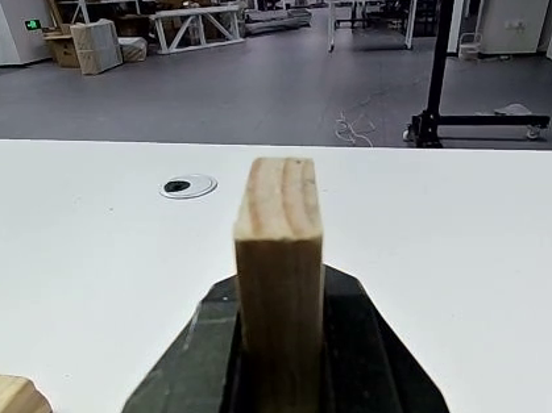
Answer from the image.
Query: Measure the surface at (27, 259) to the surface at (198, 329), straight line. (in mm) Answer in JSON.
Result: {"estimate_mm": 278}
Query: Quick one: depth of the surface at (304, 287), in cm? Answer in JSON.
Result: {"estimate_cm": 5.9}
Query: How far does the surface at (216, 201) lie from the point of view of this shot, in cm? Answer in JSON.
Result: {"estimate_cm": 36.0}
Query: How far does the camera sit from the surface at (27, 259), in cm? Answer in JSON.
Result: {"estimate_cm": 28.8}
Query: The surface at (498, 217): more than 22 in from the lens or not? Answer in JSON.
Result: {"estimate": false}
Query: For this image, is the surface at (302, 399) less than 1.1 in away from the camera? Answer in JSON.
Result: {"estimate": false}
